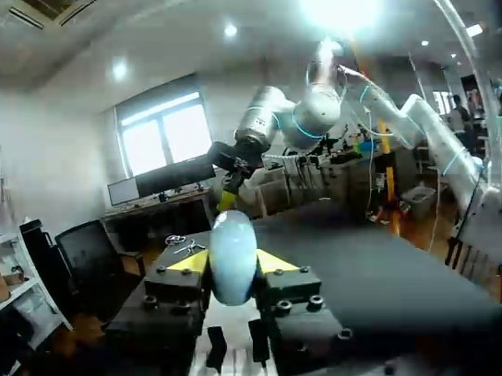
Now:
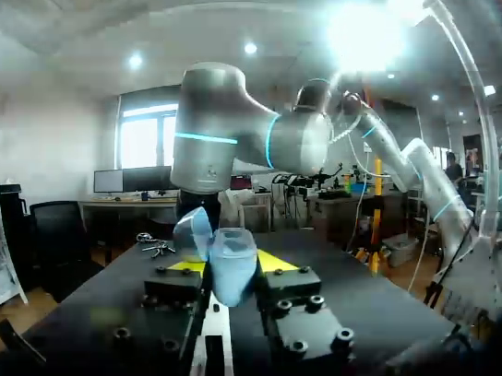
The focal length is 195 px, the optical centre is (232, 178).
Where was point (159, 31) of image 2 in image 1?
[135, 37]
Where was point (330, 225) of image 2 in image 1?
[347, 187]
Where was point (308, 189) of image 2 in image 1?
[319, 156]
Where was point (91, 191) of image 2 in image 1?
[109, 205]
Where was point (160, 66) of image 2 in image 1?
[146, 70]
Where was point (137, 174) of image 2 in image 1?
[150, 178]
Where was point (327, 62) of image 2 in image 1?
[309, 27]
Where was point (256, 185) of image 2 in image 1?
[267, 162]
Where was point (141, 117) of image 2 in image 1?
[140, 122]
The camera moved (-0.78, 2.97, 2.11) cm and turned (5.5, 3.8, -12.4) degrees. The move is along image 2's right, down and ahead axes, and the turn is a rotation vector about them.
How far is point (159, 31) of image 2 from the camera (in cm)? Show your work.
In image 1: (135, 37)
Lens distortion: too large to triangulate
Estimated depth ≈ 157.3 cm
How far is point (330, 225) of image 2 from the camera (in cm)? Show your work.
In image 1: (347, 187)
Lens distortion: too large to triangulate
Estimated depth ≈ 141.5 cm
